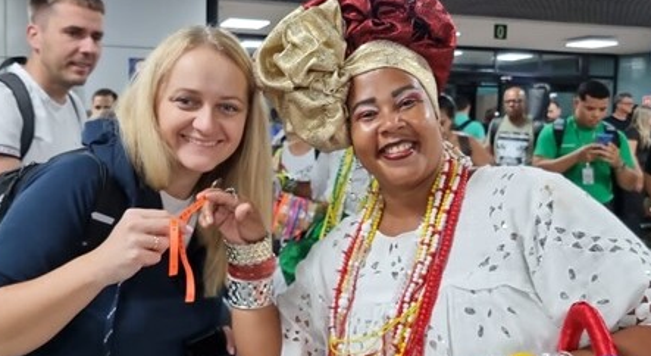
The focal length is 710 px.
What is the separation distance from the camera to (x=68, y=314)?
1207mm

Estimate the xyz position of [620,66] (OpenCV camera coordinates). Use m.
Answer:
(6.16, -2.33, 15.11)

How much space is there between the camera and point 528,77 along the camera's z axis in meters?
14.6

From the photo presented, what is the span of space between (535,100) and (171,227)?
1045 cm

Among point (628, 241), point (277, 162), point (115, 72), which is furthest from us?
point (115, 72)

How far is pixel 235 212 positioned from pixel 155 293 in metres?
0.24

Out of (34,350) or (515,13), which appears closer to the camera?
(34,350)

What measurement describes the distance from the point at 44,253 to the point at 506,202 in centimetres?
82

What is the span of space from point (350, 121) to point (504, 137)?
4831mm

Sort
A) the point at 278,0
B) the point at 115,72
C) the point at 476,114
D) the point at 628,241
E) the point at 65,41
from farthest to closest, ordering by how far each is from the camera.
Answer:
the point at 476,114 > the point at 278,0 > the point at 115,72 > the point at 65,41 > the point at 628,241

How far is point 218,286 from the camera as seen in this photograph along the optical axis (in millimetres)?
1513

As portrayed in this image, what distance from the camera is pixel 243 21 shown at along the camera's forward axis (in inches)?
437

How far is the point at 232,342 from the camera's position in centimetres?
153

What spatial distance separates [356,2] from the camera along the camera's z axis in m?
1.35

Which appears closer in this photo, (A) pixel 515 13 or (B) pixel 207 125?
(B) pixel 207 125

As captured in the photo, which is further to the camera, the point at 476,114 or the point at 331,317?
the point at 476,114

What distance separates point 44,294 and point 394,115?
687 mm

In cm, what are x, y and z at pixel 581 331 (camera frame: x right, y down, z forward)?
(40, 24, 115)

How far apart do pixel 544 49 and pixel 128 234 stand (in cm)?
1390

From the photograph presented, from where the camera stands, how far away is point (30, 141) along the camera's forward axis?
2138 millimetres

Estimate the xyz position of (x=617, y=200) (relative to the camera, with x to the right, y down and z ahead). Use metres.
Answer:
(1.91, 0.15, 4.77)

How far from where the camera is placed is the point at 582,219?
119 cm

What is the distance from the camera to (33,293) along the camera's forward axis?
46.5 inches
